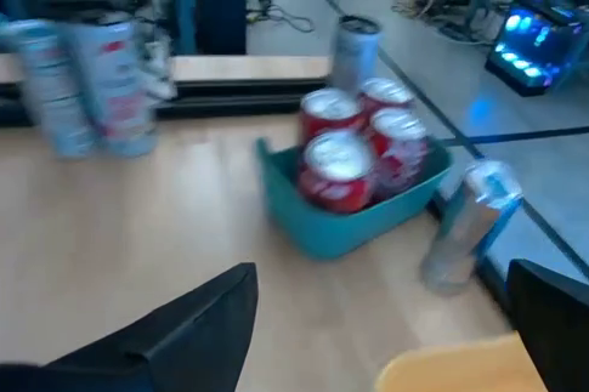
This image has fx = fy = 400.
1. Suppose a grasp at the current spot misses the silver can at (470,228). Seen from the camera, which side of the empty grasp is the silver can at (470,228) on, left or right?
right
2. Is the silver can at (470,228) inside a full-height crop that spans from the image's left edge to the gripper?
no
